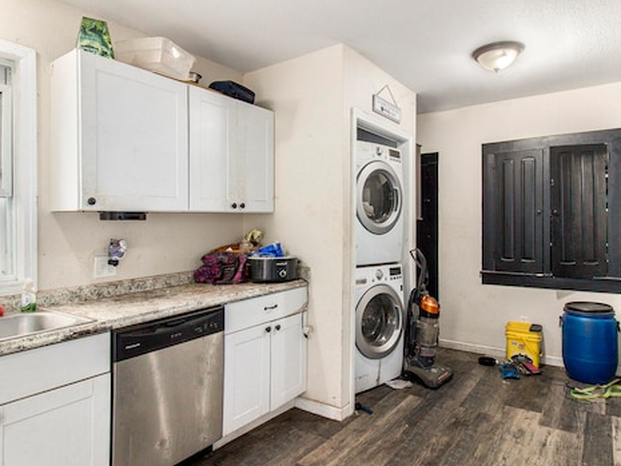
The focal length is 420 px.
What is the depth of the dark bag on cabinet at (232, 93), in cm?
278.7
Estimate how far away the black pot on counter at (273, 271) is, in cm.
275.6
